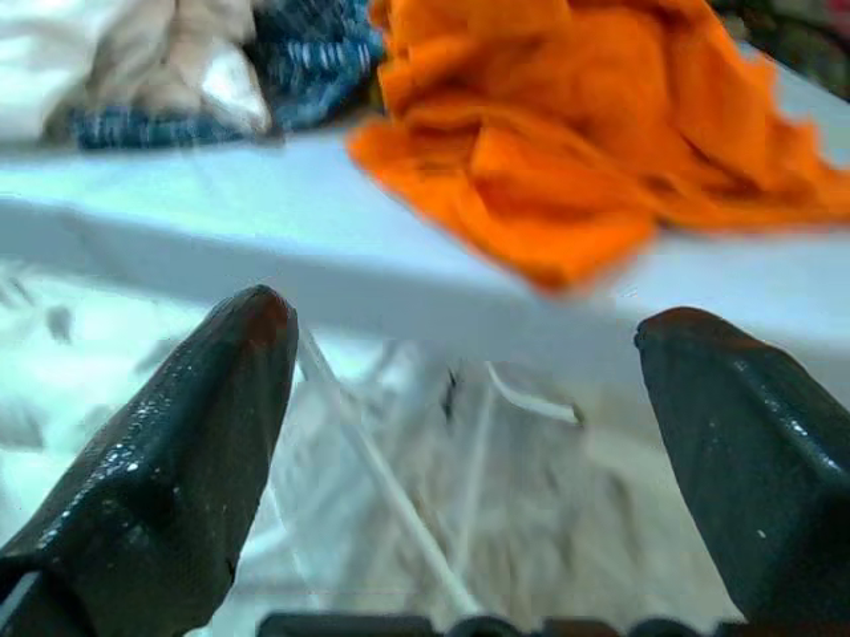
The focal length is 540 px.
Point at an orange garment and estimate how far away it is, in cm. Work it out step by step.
Pixel: (586, 147)
Edges: (348, 146), (817, 146)
Apparent span = 817 - 348 = 469 px
Real span ≈ 21.9 cm
Distance = focal length × real span / apparent span = 540 × 21.9 / 469 = 25.2 cm
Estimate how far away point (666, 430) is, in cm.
9.2
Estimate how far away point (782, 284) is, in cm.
19.3
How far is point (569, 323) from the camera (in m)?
0.180
